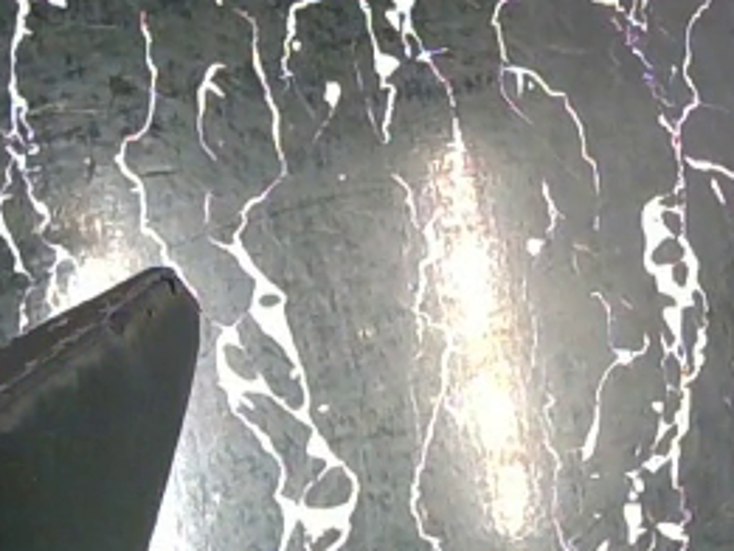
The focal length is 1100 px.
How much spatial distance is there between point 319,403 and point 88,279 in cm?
7.9

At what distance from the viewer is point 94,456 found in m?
0.119

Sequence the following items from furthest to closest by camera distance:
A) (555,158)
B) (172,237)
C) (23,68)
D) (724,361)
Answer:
1. (724,361)
2. (555,158)
3. (172,237)
4. (23,68)

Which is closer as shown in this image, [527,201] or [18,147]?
[18,147]

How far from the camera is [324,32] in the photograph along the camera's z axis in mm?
339

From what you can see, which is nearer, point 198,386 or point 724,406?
point 198,386

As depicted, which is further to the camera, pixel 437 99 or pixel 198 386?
pixel 437 99

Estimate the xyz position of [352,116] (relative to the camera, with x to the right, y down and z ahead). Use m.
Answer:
(-0.004, -0.050, 0.345)

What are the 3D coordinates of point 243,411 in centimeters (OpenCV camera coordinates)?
(-3.5, 3.9, 33.5)

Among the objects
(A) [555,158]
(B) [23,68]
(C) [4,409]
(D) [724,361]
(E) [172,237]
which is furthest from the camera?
(D) [724,361]

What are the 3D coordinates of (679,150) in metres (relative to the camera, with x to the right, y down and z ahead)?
(0.119, -0.047, 0.407)

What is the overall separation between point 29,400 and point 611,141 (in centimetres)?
31.8

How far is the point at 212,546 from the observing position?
333mm

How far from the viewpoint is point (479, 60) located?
1.195 feet

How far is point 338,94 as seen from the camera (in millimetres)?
342

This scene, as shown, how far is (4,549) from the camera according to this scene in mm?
101

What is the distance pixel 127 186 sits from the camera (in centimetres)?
31.6

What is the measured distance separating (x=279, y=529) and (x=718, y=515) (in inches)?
7.19

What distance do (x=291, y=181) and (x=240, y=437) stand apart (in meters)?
0.076

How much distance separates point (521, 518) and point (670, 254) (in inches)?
4.42

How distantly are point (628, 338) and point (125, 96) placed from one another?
0.198 meters

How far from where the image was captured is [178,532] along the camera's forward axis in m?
0.327

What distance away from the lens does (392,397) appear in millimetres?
357
